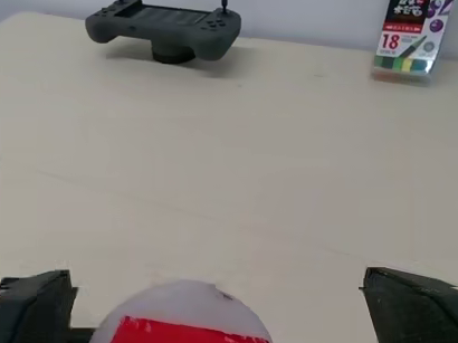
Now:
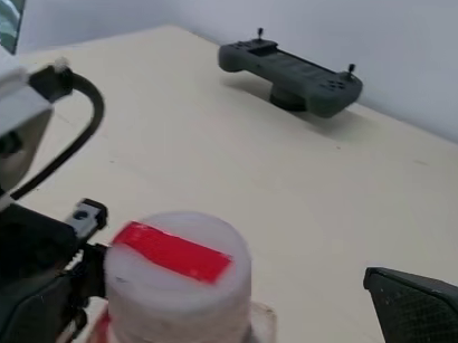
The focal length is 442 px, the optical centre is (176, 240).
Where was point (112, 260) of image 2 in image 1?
moved
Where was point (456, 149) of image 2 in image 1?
[342, 52]
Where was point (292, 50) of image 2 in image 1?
[157, 3]
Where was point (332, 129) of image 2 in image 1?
[225, 69]
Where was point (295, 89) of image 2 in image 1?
[177, 41]
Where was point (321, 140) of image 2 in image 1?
[219, 83]
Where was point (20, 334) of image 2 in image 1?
on the gripper
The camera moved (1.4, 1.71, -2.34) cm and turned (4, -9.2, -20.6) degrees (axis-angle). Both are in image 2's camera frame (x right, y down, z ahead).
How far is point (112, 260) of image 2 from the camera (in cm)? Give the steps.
Same point in image 1: it moved, so can't triangulate
Depth ~ 12.1 cm
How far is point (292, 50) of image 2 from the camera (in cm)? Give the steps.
Same point in image 1: (157, 3)
Lens distortion: small
Without the rotation = (157, 3) rotated by (-4, 9.2, 20.6) degrees = (305, 57)
Shift in x = 305 - 292 = 13 px
Pixels from centre = 305 - 176 = 129 px
Depth = (focal length * move right - pixels from centre * move ahead) / shift = (442 * 1.4 - 129 * (-2.34)) / 13 = (618.8 - (-301.86)) / 13 = 920.66 / 13 = 70.8 cm
